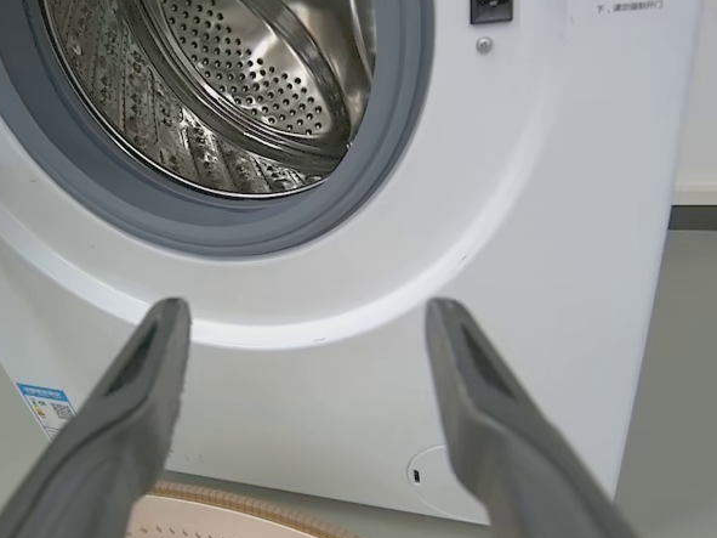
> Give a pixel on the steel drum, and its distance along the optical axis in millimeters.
[242, 57], 775 millimeters
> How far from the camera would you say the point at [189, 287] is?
502 millimeters
